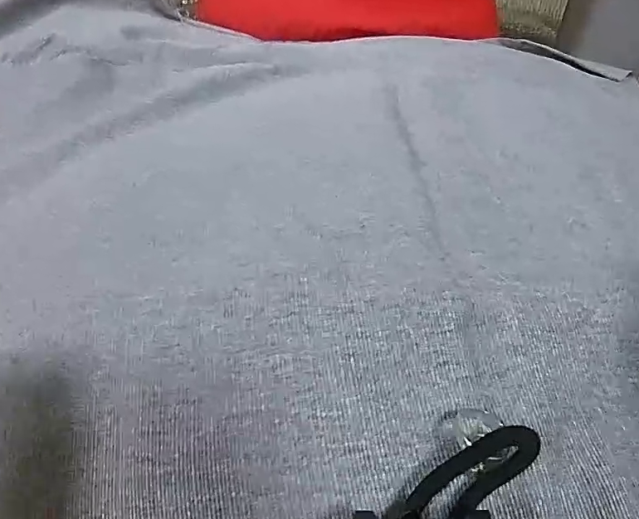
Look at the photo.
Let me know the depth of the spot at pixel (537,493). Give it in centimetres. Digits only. 11.8
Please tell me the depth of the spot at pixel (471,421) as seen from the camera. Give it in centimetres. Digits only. 13.8
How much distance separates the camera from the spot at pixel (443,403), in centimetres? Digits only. 14.3
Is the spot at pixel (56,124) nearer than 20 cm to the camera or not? No
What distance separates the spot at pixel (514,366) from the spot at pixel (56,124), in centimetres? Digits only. 34.6
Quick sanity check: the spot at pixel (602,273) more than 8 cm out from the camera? Yes
